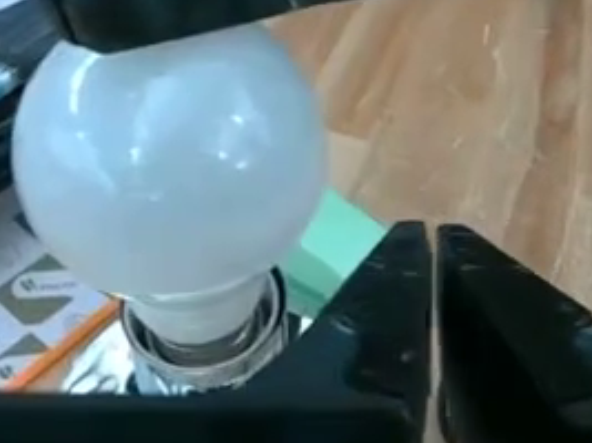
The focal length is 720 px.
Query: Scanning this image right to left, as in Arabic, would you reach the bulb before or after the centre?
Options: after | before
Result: after
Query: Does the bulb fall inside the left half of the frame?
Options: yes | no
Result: yes
